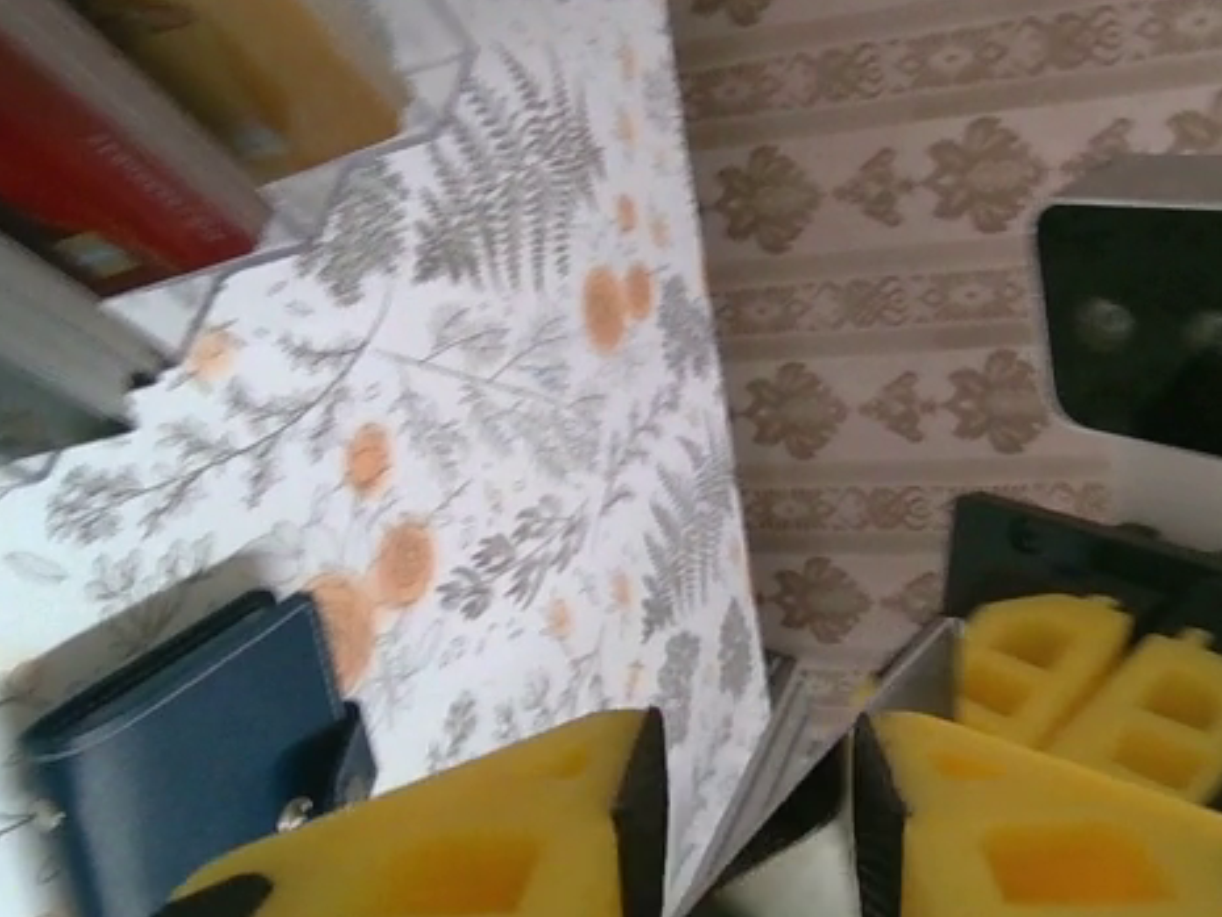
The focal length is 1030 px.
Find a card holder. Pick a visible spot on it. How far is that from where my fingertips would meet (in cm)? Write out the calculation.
Where the fingertips would meet: at (761, 757), depth ≈ 9.4 cm
Card holder: at (222, 737), depth ≈ 24.1 cm
Forward = object depth − fingertip depth = 24.1 − 9.4 = 14.7 cm
Right of the fingertips ≈ -12.5 cm
Down from the fingertips ≈ 5.0 cm
Straight-line distance = √(forward² + right² + down²) = √(14.7² + (-12.5)² + 5.0²) = 19.9 cm
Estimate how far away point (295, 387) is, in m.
0.29
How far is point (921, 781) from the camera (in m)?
0.07
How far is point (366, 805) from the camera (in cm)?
7.1
